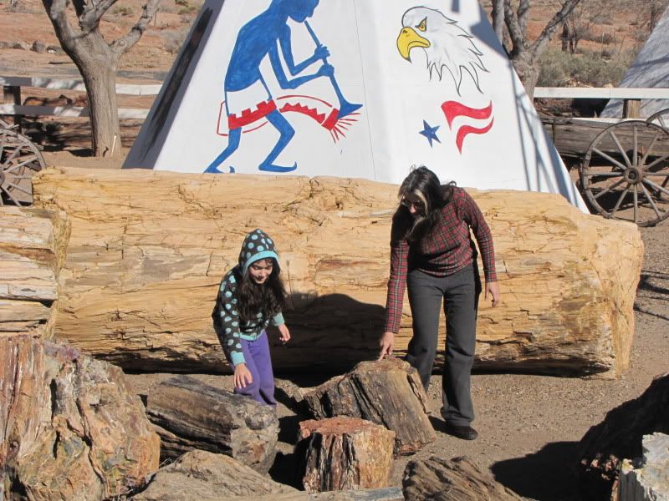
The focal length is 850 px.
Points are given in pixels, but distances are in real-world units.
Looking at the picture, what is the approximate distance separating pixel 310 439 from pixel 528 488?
0.99 meters

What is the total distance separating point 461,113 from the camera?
7551 mm

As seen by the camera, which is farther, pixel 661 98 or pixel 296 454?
pixel 661 98

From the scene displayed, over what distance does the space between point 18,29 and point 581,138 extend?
27725 mm

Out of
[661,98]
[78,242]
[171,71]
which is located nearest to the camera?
[78,242]

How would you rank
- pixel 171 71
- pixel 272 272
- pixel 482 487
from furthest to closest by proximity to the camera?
1. pixel 171 71
2. pixel 272 272
3. pixel 482 487

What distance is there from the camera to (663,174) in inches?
385

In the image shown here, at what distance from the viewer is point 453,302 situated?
13.9 feet

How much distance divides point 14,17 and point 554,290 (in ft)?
115

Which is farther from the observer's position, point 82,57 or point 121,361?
point 82,57

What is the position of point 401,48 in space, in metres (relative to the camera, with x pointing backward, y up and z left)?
(-7.54, 1.79, -0.59)

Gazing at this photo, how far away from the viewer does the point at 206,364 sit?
4.96 meters

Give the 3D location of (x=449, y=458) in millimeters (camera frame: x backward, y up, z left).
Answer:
(-4043, -988, -544)

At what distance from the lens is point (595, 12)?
41.8 m

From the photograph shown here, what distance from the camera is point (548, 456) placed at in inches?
162

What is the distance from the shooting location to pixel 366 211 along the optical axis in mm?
5066

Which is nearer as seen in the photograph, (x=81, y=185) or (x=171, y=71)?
(x=81, y=185)

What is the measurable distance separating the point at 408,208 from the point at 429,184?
154mm

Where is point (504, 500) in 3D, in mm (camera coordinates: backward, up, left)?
(-3236, -949, -645)

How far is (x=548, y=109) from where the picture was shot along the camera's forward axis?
16.2 metres

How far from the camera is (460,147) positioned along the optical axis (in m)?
7.46

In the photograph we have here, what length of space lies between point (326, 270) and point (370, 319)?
0.38m

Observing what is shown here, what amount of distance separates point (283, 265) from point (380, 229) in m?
0.61
